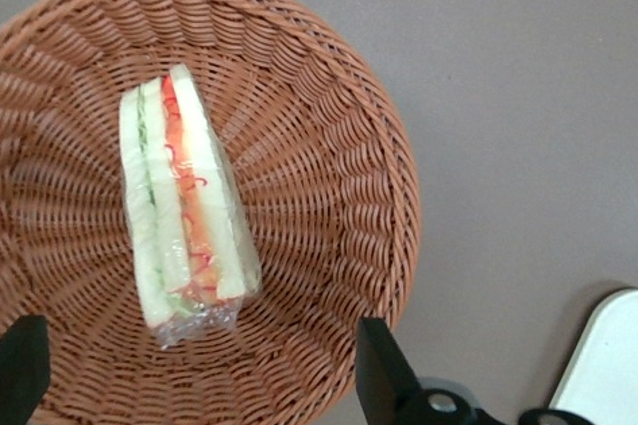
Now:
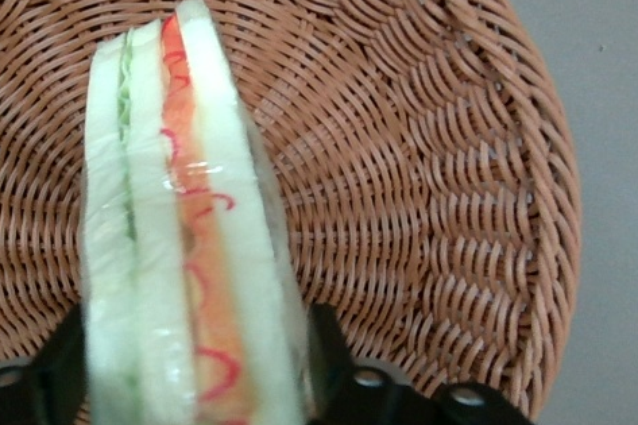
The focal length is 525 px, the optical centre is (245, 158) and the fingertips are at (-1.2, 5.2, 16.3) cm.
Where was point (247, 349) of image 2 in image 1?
[215, 252]
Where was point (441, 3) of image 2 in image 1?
[325, 63]
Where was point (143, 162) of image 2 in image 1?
[156, 163]
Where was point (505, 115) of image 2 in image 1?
[369, 127]
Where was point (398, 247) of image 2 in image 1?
[320, 213]
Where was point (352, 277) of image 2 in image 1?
[291, 234]
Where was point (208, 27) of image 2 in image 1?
[189, 83]
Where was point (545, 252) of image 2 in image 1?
[397, 208]
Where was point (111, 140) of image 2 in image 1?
[137, 152]
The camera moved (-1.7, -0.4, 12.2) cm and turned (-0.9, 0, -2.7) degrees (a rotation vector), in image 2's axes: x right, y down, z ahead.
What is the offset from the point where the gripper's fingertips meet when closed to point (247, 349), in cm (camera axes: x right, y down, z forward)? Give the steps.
Match in image 1: (215, 252)
Lens distortion: small
Without the rotation = (215, 252) rotated by (0.9, 0, 2.7) degrees = (211, 242)
Shift in y = 242 - 349 = -107 px
Pixels from centre = 242 - 158 = 84 px
Depth = (focal length * move down - pixels from centre * move ahead) / shift = (525 * (-0.4) - 84 * 12.2) / (-107) = (-210 - 1024.8) / (-107) = -1234.8 / (-107) = 11.5 cm
Right of the camera = (x - centre x) * depth / focal length = (247 - 245) * 11.5 / 525 = 0.0 cm
Down from the camera = (y - centre y) * depth / focal length = (349 - 158) * 11.5 / 525 = 4.2 cm
Offset = (right, down, depth) - fingertips = (0.0, 4.2, 11.5) - (-1.2, 5.2, 16.3) = (1.2, -1.0, -4.8) cm
Is that point where the fingertips would close? maybe
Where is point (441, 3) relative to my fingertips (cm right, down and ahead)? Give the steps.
Match in image 1: (325, 63)
Lens distortion: small
Without the rotation = (325, 63) rotated by (0.9, 0, 2.7) degrees = (330, 58)
Shift in x = 330 - 441 = -111 px
Pixels from centre = 330 - 245 = 85 px
Depth = (focal length * move right - pixels from centre * move ahead) / shift = (525 * (-1.7) - 85 * 12.2) / (-111) = (-892.5 - 1037) / (-111) = -1929.5 / (-111) = 17.4 cm
Right of the camera = (x - centre x) * depth / focal length = (441 - 245) * 17.4 / 525 = 6.5 cm
Down from the camera = (y - centre y) * depth / focal length = (3 - 158) * 17.4 / 525 = -5.1 cm
Offset = (right, down, depth) - fingertips = (6.5, -5.1, 17.4) - (-1.2, 5.2, 16.3) = (7.7, -10.3, 1.1) cm
Is that point where the fingertips would close? no
